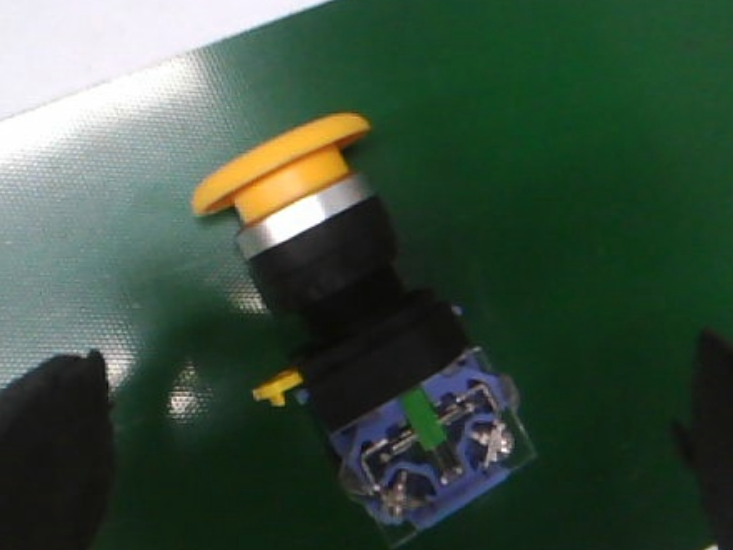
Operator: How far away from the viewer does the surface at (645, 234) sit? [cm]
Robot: 18.8 centimetres.
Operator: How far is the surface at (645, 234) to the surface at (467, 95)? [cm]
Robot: 5.3 centimetres.
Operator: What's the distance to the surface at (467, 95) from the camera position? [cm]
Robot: 18.0 centimetres.
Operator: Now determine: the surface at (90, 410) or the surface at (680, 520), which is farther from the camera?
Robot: The surface at (680, 520).
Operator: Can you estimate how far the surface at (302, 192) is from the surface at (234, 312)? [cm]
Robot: 3.4 centimetres.
